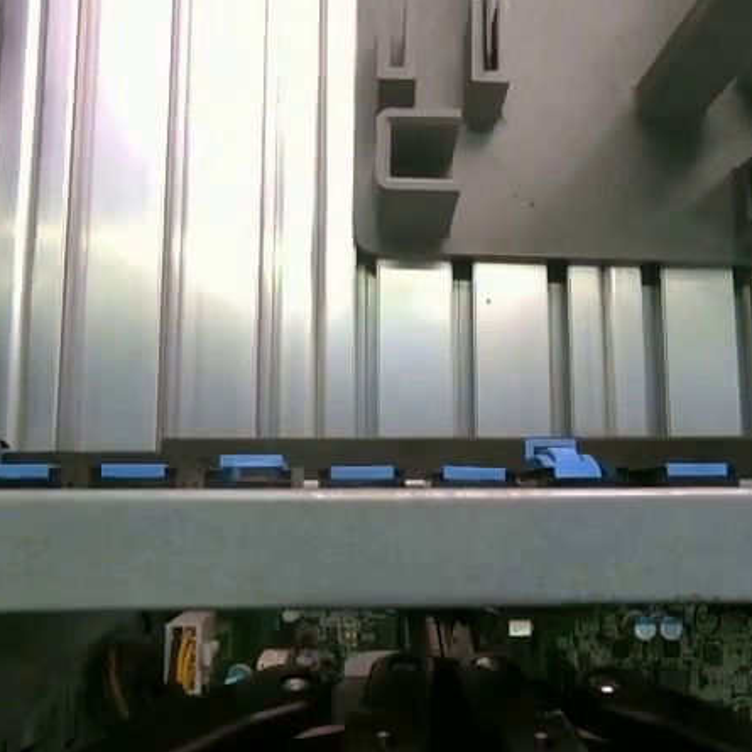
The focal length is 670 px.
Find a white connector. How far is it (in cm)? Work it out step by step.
Pixel: (190, 653)
Edges: (164, 652), (217, 652)
Size in the image = 217 − 164 = 53 px
Real size ≈ 1.8 cm
Depth = focal length × real size ÷ size in the image = 670 × 1.8 ÷ 53 = 22.8 cm
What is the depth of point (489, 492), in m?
0.10
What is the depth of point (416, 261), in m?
0.27
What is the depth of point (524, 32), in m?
0.28
